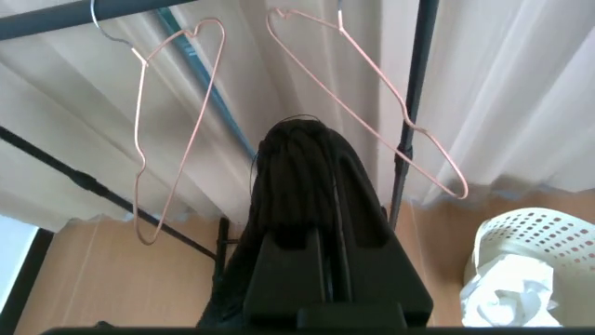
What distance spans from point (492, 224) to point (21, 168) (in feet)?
5.503

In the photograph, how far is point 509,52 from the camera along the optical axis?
630 mm

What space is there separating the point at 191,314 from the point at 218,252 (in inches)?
11.26

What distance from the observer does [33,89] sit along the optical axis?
0.771 meters

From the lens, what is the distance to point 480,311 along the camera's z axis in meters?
0.846

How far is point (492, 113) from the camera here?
829mm

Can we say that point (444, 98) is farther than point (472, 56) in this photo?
Yes

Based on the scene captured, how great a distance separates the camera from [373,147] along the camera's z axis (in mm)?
933

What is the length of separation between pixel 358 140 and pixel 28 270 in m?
1.813

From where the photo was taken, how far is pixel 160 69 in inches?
26.46

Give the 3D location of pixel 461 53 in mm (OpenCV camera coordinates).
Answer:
(347, -241, 636)

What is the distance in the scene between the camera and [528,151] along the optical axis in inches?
38.16

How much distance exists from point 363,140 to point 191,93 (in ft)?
1.694

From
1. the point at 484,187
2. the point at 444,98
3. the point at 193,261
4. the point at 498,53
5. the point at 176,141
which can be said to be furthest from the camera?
the point at 193,261

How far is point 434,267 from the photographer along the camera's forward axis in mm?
1220

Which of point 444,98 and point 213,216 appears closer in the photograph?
point 444,98

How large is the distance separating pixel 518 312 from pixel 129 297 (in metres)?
1.546

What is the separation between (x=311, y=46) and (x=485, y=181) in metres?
0.873

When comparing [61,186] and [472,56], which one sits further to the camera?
[61,186]

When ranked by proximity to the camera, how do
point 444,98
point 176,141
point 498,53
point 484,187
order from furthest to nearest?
point 484,187, point 176,141, point 444,98, point 498,53

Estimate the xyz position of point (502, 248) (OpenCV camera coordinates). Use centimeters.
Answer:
(73.7, 29.0, 108.2)

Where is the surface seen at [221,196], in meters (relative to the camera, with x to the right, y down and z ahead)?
(-0.305, 0.117, 1.237)

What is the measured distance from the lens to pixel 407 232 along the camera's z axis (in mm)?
1312
